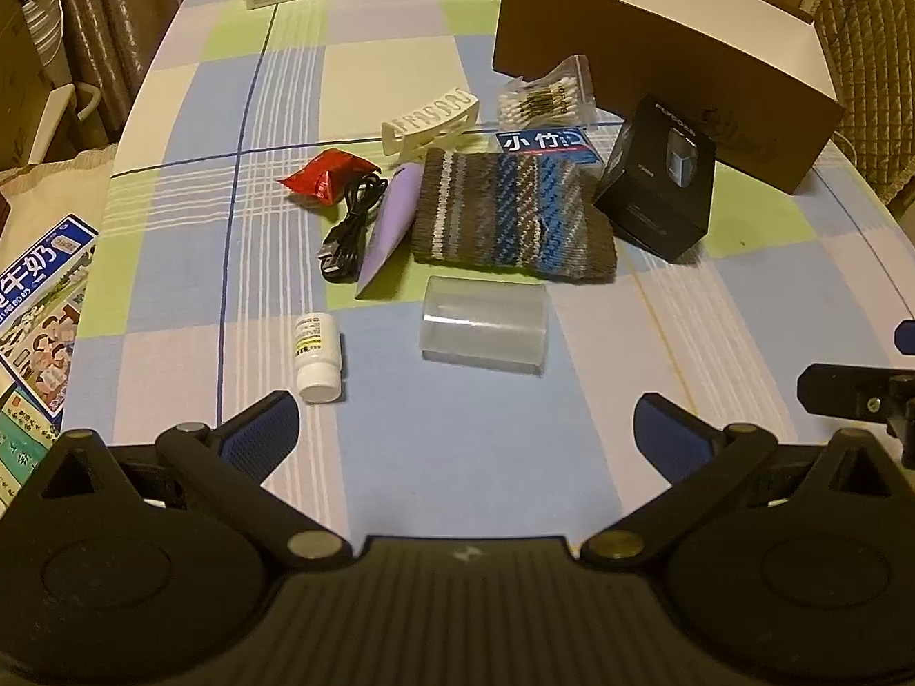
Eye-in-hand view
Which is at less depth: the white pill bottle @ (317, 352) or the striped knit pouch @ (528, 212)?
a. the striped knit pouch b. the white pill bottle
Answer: b.
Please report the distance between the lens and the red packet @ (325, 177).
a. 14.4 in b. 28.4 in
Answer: a.
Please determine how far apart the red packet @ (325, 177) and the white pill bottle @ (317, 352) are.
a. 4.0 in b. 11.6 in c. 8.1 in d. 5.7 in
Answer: d.
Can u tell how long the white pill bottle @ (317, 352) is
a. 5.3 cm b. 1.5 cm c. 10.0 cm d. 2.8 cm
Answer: a.
